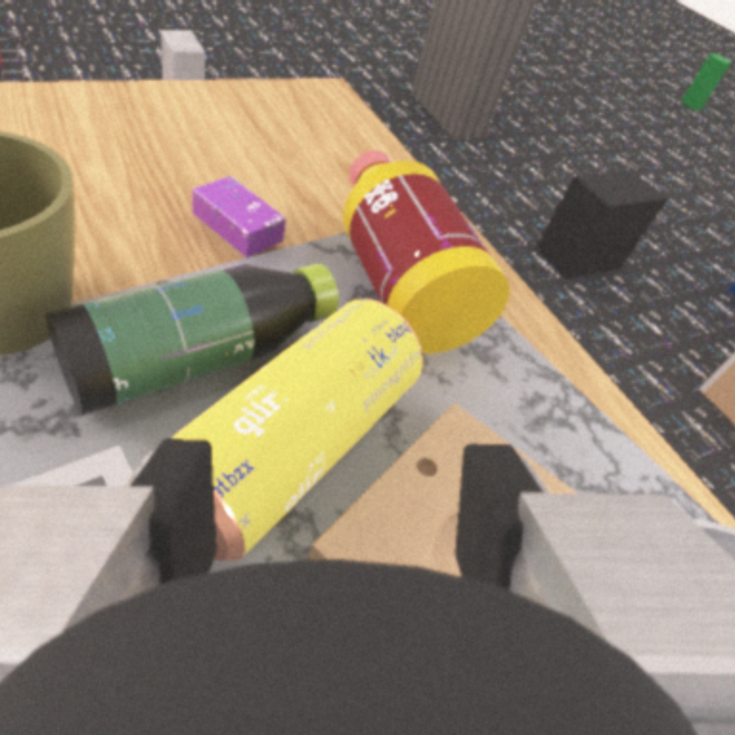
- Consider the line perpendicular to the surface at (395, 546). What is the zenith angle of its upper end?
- 0°.
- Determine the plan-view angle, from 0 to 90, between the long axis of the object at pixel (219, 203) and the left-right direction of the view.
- 42°.
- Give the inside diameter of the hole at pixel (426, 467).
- 10 millimeters.
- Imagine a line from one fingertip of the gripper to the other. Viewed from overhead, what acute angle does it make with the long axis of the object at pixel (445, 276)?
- 72°.
